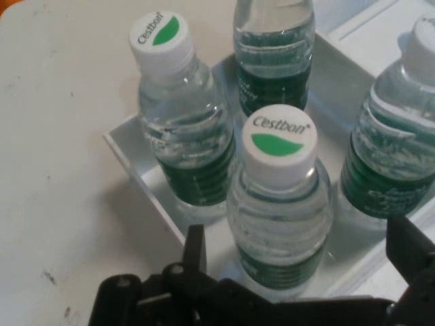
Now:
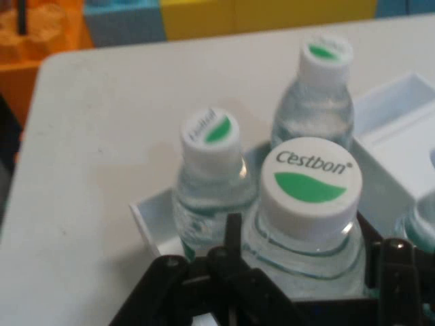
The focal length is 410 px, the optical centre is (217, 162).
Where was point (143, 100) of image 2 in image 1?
[108, 38]
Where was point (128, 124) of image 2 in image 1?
[96, 64]
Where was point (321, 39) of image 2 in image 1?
out of view
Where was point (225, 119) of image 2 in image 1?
[173, 19]
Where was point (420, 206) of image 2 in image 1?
[378, 83]
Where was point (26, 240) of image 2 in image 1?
[13, 190]
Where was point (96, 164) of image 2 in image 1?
[71, 108]
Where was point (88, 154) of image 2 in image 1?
[61, 99]
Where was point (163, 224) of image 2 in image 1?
[142, 152]
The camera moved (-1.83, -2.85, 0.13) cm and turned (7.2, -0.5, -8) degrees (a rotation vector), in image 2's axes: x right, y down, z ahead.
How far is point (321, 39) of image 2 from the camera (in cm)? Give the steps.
Same point in image 1: out of view, so can't triangulate
Depth ~ 27.6 cm
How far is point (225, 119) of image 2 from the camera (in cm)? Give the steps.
Same point in image 1: (173, 19)
Lens distortion: small
Without the rotation = (173, 19) rotated by (-7.2, 0.5, 8) degrees = (194, 70)
Disparity in y = 70 - 119 = -49 px
Pixels from centre = 70 - 162 = -92 px
Depth = (focal length * move down - pixels from centre * move ahead) / disparity = (410 * (-2.85) - (-92) * 0.13) / (-49) = (-1168.5 - (-11.96)) / (-49) = -1156.54 / (-49) = 23.6 cm
